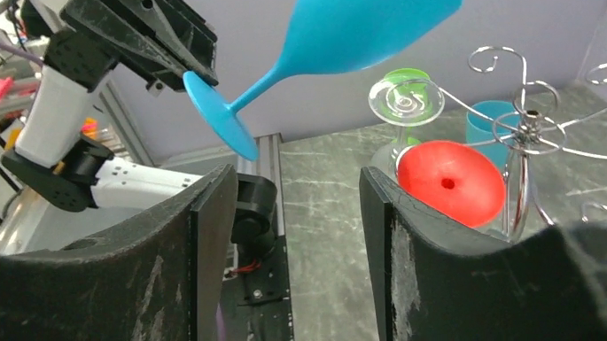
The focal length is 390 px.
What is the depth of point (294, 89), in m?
0.814
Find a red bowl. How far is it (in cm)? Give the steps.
Location: (450, 177)
Endpoints: (405, 152), (503, 205)
Size in the image = √((503 - 405)² + (205 - 152)²) = 111 px
Actual size ≈ 7.6 cm
Distance = focal length · actual size / size in the image = 390 · 7.6 / 111 = 26.7 cm
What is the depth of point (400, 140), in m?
0.793
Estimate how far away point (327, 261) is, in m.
0.615
